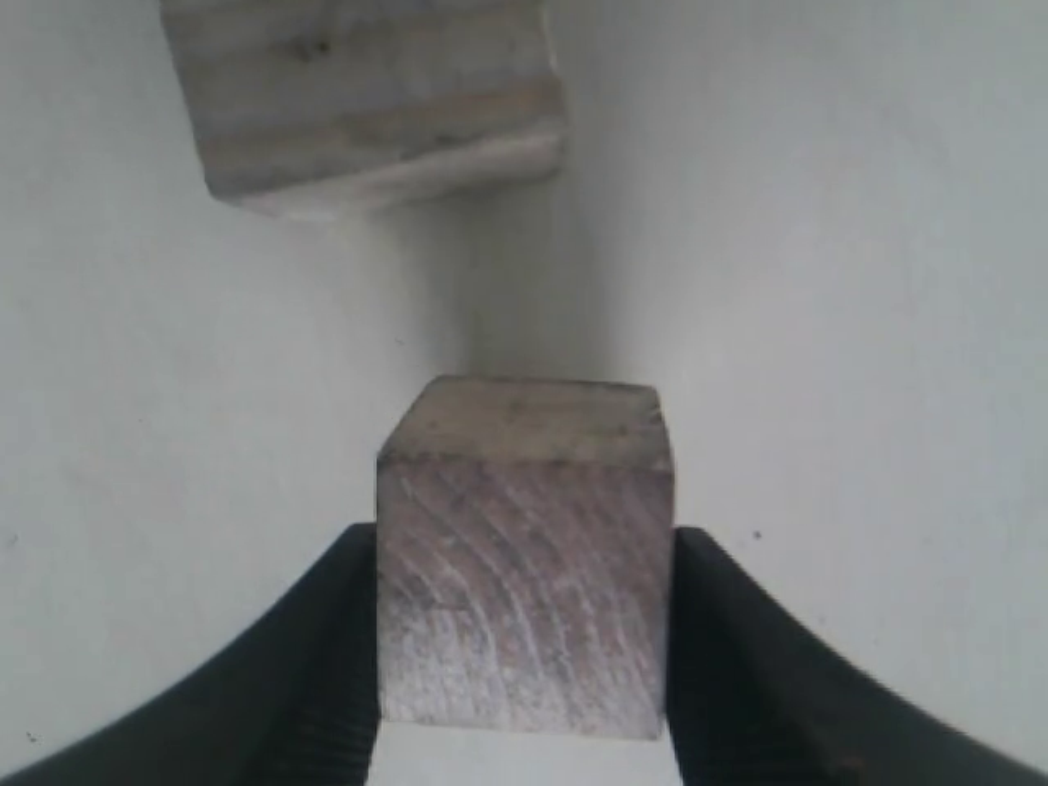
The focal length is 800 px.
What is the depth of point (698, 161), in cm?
15.4
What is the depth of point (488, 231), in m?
0.158
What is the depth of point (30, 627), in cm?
17.4
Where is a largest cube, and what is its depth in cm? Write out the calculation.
Pixel: (526, 492)
Endpoints: (378, 551), (669, 563)
Span in pixels = sqrt((669 - 378)**2 + (563 - 551)**2) = 291 px
True span ~ 3.4 cm
Depth = focal length * true span / span in pixels = 800 * 3.4 / 291 = 9.3 cm
